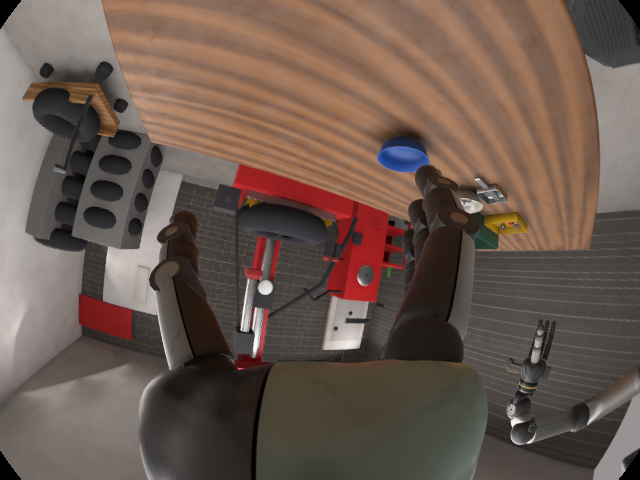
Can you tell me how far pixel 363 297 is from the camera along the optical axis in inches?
110.65

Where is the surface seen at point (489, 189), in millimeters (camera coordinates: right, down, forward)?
(374, -111, 405)

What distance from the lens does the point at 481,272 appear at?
2859 mm

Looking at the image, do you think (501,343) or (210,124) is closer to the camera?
(210,124)

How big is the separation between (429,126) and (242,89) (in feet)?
0.96

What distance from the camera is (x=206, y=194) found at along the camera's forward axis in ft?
11.39

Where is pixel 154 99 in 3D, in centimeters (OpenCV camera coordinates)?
(-30.6, -26.0, 29.3)

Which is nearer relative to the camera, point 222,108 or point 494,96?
point 494,96

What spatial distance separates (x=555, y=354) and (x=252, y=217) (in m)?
3.72

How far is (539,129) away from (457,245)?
1.152 ft

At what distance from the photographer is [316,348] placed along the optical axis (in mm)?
4267

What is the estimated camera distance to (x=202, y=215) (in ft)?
11.28

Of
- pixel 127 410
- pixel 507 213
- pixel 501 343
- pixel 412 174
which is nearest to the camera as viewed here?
pixel 412 174

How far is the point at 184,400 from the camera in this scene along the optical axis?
0.101 ft

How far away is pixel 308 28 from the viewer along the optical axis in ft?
0.56

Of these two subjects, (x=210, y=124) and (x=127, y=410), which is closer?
(x=210, y=124)

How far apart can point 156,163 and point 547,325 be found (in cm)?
345.0

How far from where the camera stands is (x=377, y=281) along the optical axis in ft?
9.57

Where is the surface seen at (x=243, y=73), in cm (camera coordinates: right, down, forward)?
(-10.6, -23.0, 24.9)

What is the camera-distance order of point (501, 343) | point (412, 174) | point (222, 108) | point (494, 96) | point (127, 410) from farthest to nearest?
point (501, 343) > point (127, 410) > point (412, 174) > point (222, 108) > point (494, 96)

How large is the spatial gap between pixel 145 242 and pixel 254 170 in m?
2.70

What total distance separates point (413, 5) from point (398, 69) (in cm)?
9.1

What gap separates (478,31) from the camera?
11.7 centimetres
